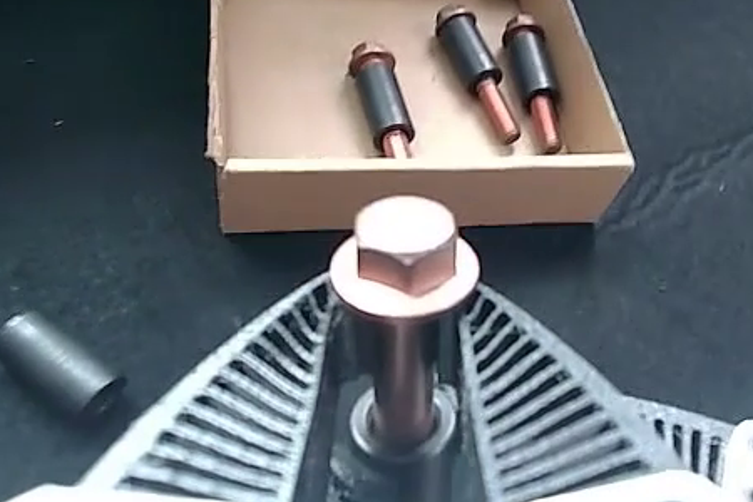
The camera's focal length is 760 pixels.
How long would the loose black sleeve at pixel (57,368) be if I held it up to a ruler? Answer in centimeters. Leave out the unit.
3.8
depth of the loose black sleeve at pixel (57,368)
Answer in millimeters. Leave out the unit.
219
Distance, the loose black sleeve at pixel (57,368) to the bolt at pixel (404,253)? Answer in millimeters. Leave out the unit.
160
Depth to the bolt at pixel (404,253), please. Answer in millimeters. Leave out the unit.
110
